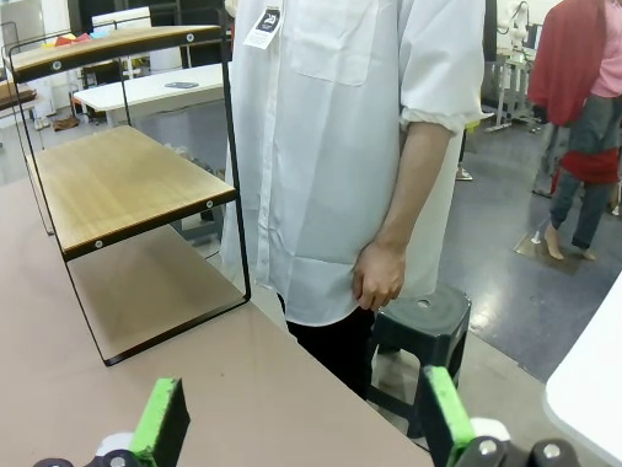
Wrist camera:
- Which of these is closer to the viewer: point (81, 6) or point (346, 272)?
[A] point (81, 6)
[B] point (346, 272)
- B
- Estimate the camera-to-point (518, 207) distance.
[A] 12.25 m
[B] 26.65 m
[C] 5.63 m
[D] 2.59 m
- D
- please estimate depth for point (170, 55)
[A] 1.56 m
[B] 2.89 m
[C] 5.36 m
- C
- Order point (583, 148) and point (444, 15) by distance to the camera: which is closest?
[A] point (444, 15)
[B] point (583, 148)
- A
